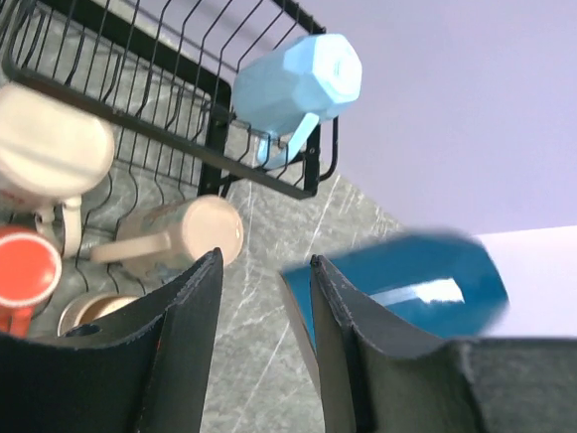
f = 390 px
1. Where along the depth axis is the spot at column 344, row 61, counting from the camera in m?
0.333 m
2. dist the spot at column 362, row 171 to the spot at column 19, row 314 in m?
0.666 m
3. camera to the spot at column 19, row 314 distance pls
Measure in m.
0.301 m
4. Depth reading at the spot at column 0, row 191 in m?
0.321 m
5. Is the separation between the spot at column 335, row 370 and the camera under 0.06 m?
No
6. Please report the distance between the lens and the spot at column 362, row 171. Measure in m.
0.827 m
7. I'm checking: the spot at column 398, row 180 further than 0.5 m from the camera?
Yes
